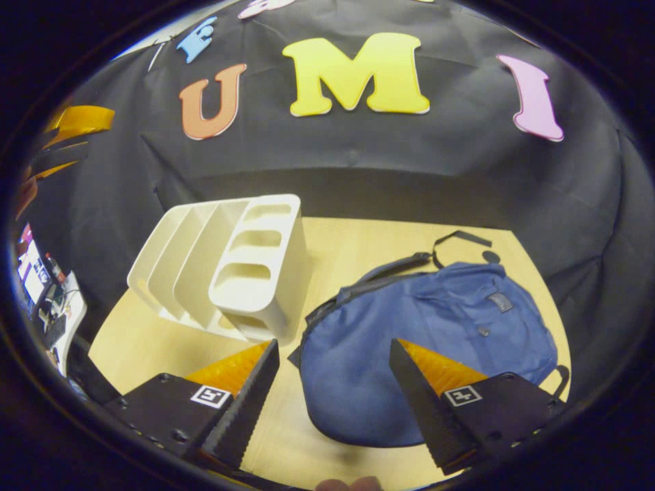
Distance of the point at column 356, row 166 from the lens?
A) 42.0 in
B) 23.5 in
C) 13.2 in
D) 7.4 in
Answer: B
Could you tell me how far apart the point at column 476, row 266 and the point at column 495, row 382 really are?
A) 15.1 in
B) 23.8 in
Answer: A
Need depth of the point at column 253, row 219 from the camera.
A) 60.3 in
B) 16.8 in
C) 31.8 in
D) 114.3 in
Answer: B
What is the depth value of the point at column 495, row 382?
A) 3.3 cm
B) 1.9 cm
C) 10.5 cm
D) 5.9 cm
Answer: D
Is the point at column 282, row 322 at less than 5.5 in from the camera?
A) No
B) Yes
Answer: A
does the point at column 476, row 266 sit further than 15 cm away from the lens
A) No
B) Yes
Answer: B
